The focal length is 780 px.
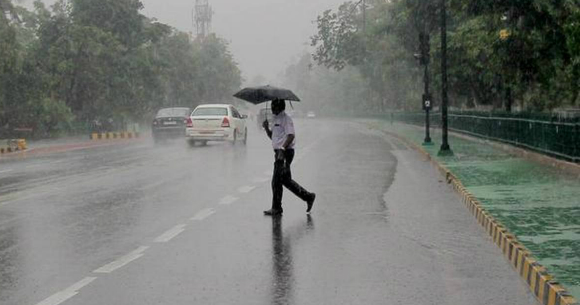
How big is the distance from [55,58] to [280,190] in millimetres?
37301

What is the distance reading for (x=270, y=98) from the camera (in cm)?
1207

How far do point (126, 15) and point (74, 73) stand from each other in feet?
25.8

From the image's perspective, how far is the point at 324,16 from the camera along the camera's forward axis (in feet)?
209

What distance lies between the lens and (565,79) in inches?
1133

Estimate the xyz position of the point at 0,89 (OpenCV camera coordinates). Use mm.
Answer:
(-14225, -3078, 38531)

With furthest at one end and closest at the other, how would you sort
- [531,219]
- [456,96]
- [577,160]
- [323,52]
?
[323,52] > [456,96] > [577,160] > [531,219]

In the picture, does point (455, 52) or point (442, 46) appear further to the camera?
point (455, 52)

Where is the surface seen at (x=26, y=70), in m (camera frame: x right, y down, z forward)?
(-13.69, -4.26, 40.75)

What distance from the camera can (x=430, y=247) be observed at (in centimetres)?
901

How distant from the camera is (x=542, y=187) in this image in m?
14.5

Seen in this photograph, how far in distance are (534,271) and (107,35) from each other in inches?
1750

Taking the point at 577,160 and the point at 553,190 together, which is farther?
the point at 577,160

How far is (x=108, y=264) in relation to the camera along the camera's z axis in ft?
26.0

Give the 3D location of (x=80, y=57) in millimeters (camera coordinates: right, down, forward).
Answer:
(-12606, -5698, 47250)

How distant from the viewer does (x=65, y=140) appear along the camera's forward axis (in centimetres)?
4222

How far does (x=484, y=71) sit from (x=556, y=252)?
2905 centimetres

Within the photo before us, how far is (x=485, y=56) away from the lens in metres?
33.2

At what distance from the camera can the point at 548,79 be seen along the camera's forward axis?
2677 centimetres

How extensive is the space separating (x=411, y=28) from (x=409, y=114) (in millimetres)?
20493

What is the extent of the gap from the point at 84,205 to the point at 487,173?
929 cm

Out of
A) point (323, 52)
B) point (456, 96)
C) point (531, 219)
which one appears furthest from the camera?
point (323, 52)

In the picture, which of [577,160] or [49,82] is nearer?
[577,160]
